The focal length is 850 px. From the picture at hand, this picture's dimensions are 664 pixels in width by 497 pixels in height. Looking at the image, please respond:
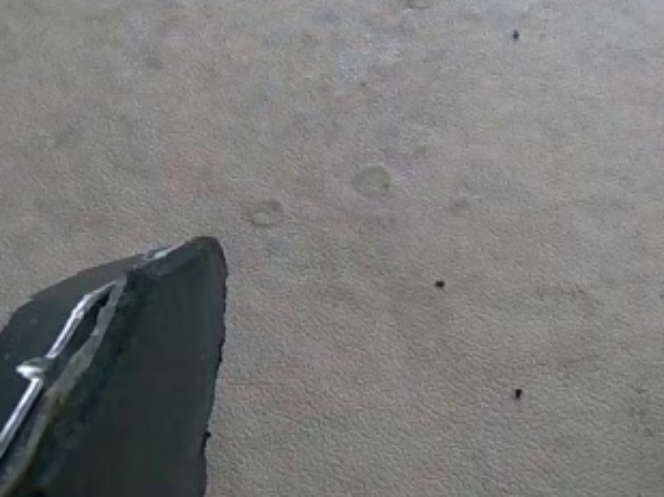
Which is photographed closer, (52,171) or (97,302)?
(97,302)

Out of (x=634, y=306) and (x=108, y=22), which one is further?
(x=108, y=22)

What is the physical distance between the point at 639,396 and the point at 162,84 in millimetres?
86

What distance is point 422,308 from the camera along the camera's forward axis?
111 mm

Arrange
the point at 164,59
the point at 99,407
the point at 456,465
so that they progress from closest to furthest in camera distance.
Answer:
the point at 99,407 → the point at 456,465 → the point at 164,59

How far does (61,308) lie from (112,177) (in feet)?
0.177

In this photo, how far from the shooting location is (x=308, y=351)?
109mm

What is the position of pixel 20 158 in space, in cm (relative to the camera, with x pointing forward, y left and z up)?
(13.1, 4.6, 1.4)

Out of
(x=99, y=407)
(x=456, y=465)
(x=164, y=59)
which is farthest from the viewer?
(x=164, y=59)

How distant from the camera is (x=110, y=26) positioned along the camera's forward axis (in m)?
0.146

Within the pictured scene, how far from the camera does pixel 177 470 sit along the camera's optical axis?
0.283 ft

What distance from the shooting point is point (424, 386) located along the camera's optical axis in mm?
105

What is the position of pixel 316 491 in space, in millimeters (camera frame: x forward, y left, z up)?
(99, 1, -27)

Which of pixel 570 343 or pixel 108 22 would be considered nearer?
pixel 570 343

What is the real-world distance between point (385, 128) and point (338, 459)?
0.052 metres

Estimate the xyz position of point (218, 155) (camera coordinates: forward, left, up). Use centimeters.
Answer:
(12.8, 1.7, 1.4)

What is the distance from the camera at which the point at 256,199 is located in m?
0.123

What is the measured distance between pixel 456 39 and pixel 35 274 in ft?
0.243

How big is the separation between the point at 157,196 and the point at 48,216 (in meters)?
0.015

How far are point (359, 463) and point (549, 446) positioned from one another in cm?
2.2

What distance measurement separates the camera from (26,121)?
0.443 feet

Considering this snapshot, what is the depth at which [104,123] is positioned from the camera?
0.438 ft

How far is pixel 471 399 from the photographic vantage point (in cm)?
10.4
